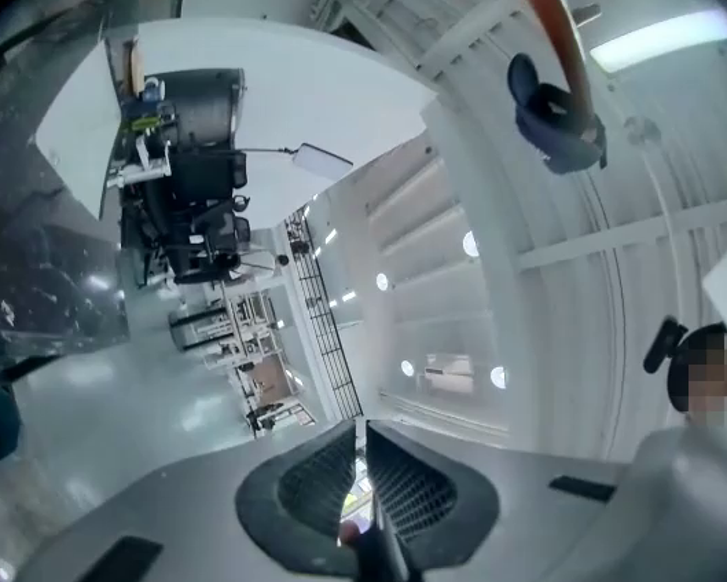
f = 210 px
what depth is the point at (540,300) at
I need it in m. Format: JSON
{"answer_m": 1.305}
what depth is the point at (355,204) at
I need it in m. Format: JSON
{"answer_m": 7.628}
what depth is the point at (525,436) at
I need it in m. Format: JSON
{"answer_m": 1.209}
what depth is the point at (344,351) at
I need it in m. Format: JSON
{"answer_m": 6.810}
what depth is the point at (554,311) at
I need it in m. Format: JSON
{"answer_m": 1.217}
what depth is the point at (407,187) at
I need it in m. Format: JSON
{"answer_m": 6.073}
